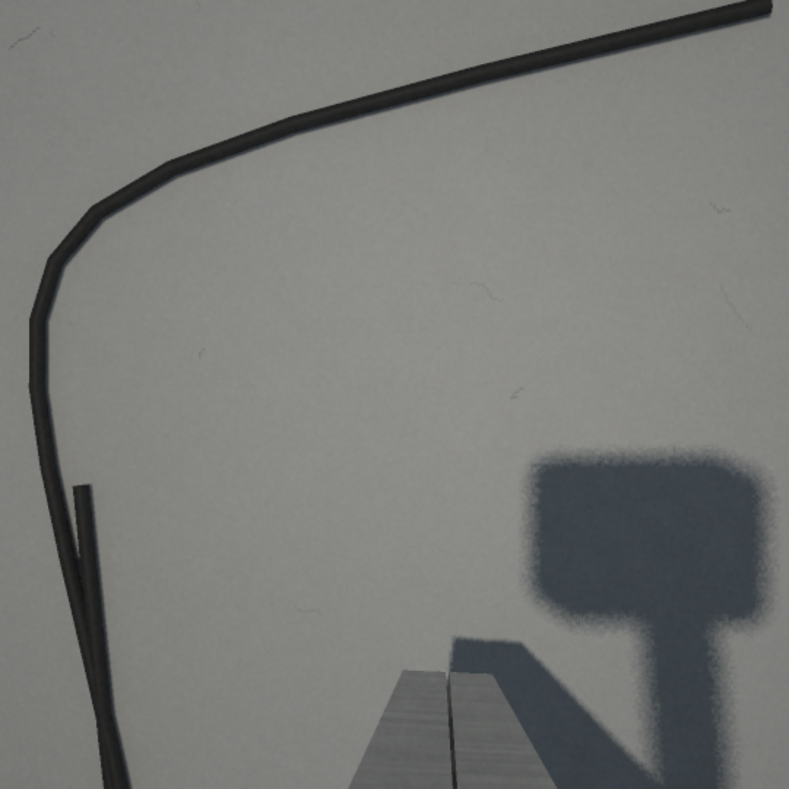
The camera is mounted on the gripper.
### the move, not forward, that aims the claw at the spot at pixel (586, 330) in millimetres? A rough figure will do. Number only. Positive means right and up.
34, 49

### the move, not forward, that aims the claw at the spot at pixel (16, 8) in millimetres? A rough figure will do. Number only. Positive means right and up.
-115, 123

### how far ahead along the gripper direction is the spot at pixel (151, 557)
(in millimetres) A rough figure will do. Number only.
63

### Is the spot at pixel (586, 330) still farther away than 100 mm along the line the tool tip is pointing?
No

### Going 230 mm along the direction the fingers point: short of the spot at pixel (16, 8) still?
No

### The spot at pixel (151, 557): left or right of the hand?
left

